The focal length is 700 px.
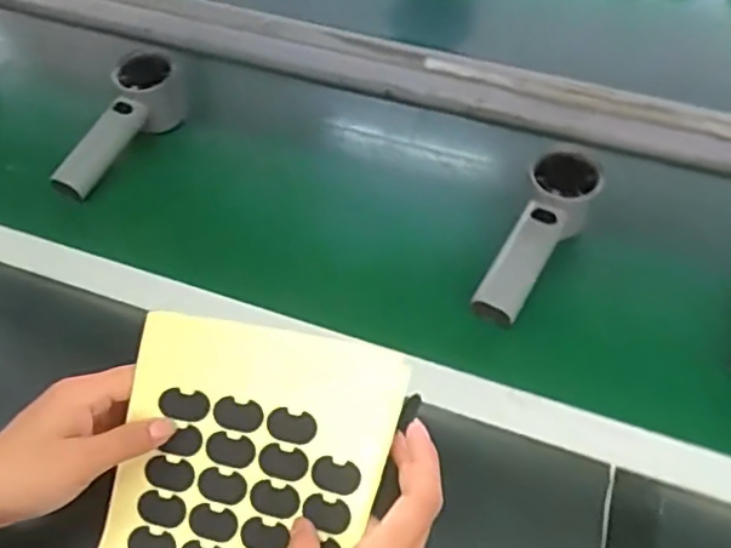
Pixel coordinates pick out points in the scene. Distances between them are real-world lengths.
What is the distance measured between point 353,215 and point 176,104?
0.202 m

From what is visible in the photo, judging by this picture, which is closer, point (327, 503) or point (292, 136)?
point (327, 503)

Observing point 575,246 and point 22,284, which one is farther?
point 575,246

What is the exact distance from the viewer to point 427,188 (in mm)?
629

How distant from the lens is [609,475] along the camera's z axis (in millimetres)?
454

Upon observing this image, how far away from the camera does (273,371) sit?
0.408 m

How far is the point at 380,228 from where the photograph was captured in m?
0.621

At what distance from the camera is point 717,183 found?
0.674m

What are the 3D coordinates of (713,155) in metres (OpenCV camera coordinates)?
(0.314, -0.107, 0.681)

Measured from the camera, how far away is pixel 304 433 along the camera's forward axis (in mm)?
409

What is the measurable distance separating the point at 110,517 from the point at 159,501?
3.0 cm

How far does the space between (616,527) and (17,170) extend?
55.5 centimetres

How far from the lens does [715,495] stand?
1.480 ft

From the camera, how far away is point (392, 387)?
0.407 metres

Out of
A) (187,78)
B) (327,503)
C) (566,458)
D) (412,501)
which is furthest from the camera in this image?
(187,78)

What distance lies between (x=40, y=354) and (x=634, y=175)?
0.528 metres

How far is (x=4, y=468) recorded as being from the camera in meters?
0.344

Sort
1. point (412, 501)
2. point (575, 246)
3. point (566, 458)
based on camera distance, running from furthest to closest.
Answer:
1. point (575, 246)
2. point (566, 458)
3. point (412, 501)

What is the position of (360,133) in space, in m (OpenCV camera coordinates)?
(-0.006, -0.131, 0.666)

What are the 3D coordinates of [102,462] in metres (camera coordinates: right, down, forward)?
(-0.143, 0.102, 0.364)

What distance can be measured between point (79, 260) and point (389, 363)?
28.5cm

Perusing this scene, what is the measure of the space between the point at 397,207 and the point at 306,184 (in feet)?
0.276

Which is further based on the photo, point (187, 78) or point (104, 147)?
point (187, 78)
